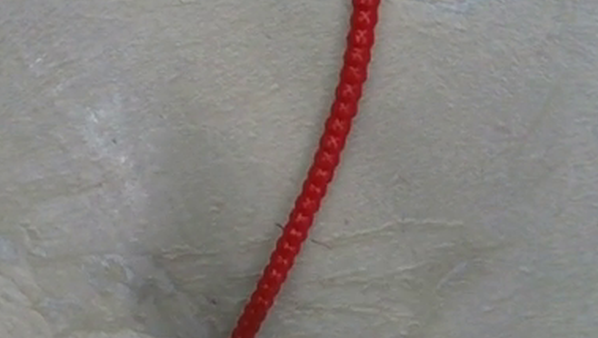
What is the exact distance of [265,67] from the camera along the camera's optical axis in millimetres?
147

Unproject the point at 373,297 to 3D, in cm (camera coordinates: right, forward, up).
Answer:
(1.7, 16.5, -3.1)

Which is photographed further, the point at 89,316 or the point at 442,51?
the point at 89,316

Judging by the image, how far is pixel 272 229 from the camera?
0.160 metres

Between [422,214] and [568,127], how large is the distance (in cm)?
3.4

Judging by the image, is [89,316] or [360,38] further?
[89,316]

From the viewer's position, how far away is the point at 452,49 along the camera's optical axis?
0.147m

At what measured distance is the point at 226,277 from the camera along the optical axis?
0.164 metres

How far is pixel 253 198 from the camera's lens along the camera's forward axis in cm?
15.7

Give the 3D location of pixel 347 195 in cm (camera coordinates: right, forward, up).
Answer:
(1.0, 15.7, -0.6)

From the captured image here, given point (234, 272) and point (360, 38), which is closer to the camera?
point (360, 38)

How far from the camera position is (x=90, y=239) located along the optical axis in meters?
0.160

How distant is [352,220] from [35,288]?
81 mm

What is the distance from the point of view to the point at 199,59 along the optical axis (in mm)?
147

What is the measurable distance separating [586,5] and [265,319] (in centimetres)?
9.6

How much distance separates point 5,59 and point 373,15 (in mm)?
79

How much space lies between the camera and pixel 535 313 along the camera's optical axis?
16.7 centimetres

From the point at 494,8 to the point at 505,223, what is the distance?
0.047m

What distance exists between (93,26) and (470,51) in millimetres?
78

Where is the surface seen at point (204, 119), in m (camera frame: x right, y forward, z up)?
(-0.021, 0.151, 0.011)

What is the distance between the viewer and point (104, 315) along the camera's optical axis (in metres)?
0.167
